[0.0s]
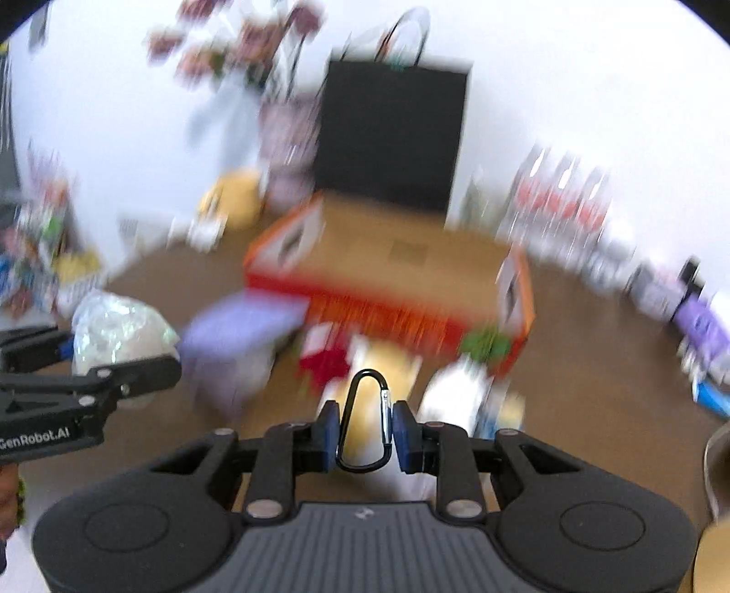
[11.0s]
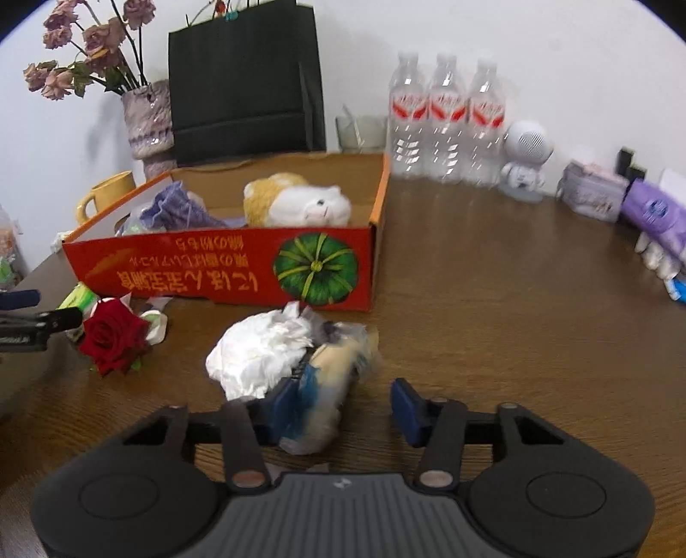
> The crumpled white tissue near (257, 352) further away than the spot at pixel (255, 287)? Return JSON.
{"answer": false}
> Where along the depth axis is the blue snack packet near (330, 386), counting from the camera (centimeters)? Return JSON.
{"answer_cm": 13.7}
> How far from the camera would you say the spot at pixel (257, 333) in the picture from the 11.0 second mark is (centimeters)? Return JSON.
{"answer_cm": 17.7}
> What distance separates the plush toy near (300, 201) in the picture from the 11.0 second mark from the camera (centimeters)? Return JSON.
{"answer_cm": 30.1}
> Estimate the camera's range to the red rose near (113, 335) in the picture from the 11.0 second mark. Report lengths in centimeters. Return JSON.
{"answer_cm": 18.7}
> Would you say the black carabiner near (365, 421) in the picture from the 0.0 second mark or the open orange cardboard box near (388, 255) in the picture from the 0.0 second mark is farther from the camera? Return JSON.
{"answer": "open orange cardboard box"}
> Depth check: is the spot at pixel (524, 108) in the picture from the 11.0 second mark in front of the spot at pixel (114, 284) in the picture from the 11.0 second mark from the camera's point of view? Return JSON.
{"answer": false}
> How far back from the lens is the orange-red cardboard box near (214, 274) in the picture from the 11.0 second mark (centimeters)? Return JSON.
{"answer_cm": 23.4}
